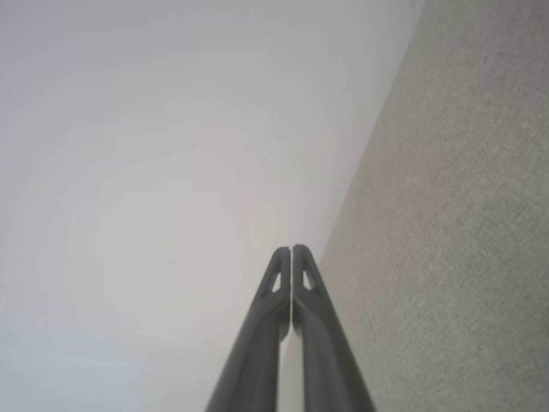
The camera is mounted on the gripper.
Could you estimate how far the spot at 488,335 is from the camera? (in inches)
~6.2in.
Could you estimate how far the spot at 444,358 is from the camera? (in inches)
~7.4in.
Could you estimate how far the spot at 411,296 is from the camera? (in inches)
~9.1in.
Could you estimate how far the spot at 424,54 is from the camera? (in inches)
~11.1in.
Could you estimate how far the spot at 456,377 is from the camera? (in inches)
~6.9in.
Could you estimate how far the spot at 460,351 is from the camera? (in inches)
~6.9in.
